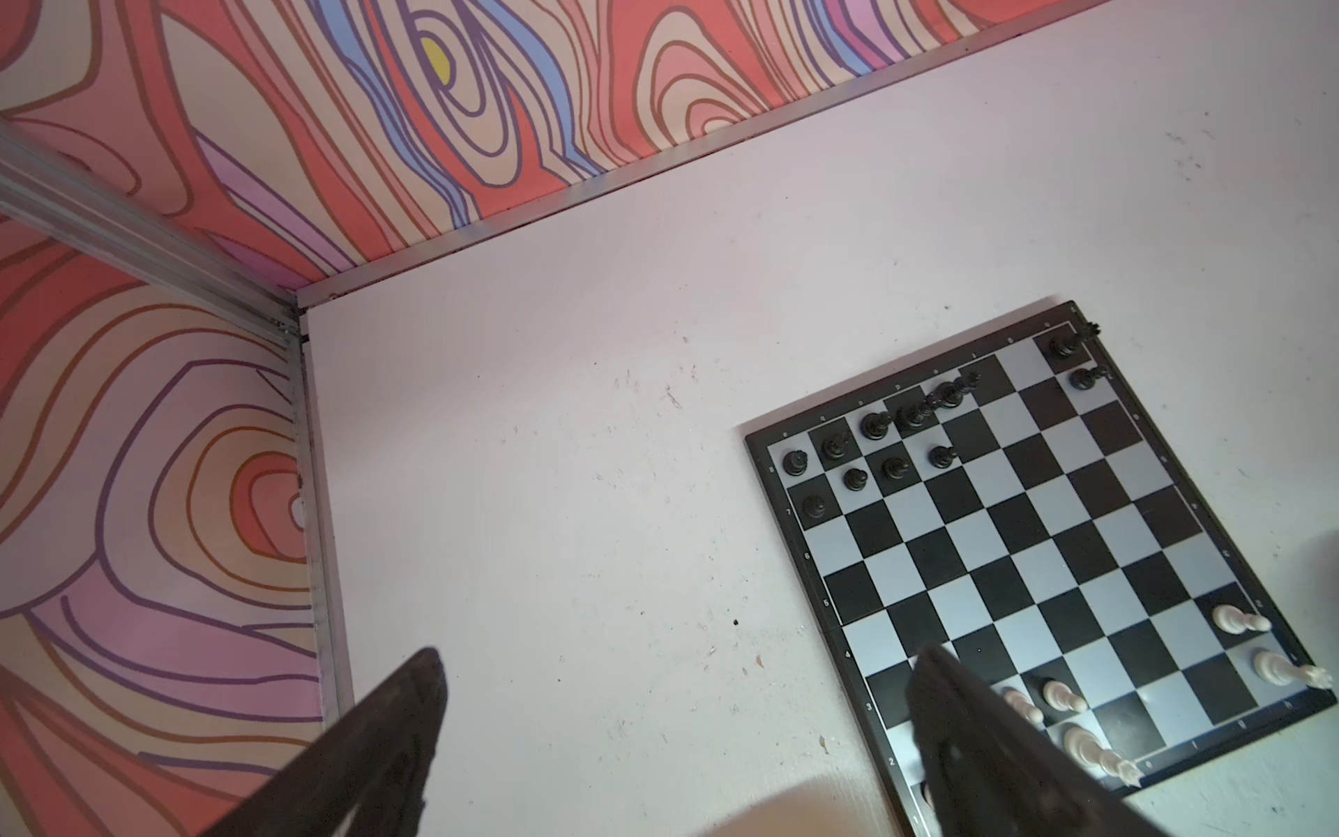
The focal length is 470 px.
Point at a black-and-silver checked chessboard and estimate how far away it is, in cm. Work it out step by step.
Location: (1053, 556)
Edges: (834, 658), (1204, 502)
Size in pixels = sqrt((1204 - 834)^2 + (658 - 502)^2) = 402 px
Actual size ≈ 27.8 cm
Distance = focal length * actual size / size in pixels = 470 * 27.8 / 402 = 32.5 cm
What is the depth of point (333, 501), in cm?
40.4
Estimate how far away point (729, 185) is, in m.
0.447
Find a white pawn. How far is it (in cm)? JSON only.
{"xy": [1057, 692], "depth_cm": 30.2}
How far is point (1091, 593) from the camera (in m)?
0.319
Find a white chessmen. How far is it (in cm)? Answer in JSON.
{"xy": [1076, 736], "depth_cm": 29.6}
